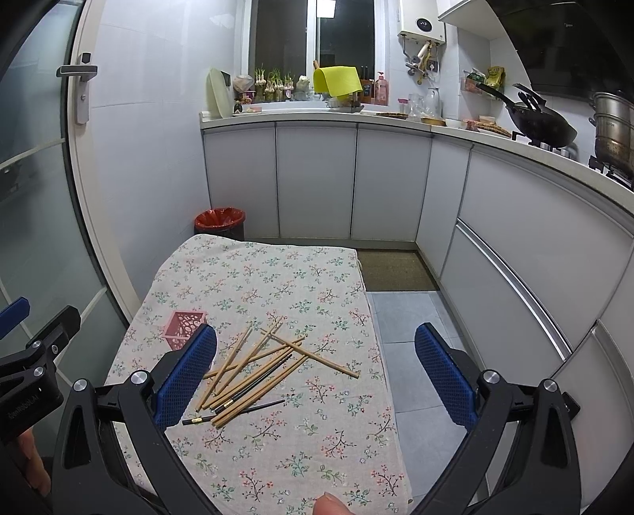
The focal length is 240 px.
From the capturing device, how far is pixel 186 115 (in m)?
0.872

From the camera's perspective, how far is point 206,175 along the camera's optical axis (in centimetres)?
118.6

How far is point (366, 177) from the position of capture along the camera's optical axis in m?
1.192

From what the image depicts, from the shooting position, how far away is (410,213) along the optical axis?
4.233 ft

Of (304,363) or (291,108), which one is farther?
(291,108)

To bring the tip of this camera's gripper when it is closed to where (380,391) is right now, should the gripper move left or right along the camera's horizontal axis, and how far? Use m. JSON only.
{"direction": "right", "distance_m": 0.115}

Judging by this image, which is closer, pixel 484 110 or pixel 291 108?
pixel 484 110

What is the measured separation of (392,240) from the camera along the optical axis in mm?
1387

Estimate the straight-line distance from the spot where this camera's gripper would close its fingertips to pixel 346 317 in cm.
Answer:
45.6

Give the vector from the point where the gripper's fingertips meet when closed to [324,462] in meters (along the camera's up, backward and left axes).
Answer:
(-0.278, -0.150, -0.010)

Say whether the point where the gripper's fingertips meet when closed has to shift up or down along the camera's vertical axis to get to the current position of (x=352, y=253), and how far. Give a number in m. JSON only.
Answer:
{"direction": "up", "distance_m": 0.055}

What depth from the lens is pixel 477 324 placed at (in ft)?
2.384

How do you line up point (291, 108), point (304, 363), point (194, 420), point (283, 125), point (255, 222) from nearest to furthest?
1. point (194, 420)
2. point (304, 363)
3. point (283, 125)
4. point (255, 222)
5. point (291, 108)

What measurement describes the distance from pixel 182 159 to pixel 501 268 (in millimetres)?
1321

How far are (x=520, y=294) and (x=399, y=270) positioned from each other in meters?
0.784

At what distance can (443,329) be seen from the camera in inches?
35.72

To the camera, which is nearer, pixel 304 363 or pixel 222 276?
pixel 304 363

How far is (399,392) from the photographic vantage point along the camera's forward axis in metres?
0.681

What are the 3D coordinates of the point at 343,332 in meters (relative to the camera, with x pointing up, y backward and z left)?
(-0.164, -0.526, -0.059)

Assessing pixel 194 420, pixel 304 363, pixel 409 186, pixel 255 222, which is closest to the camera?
pixel 194 420

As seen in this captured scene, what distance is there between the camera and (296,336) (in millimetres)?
518

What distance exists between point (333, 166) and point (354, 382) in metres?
1.025

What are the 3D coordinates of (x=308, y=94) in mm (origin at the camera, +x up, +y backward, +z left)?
(1167, -1458, 61)

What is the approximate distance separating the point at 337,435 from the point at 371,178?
114.6 centimetres

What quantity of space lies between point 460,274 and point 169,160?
129.3 centimetres

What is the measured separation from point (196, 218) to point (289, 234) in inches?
20.55

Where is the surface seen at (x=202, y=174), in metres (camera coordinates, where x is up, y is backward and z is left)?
(0.450, -1.143, 0.607)
